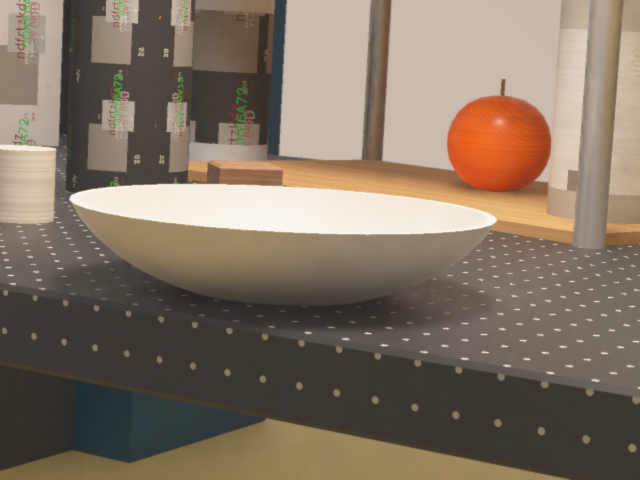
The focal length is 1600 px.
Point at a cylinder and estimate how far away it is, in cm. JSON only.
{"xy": [27, 184], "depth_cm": 75.2}
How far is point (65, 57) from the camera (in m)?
3.001
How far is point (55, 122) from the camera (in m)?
1.238
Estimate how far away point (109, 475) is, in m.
2.988
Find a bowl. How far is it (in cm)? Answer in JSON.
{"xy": [278, 253], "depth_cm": 52.2}
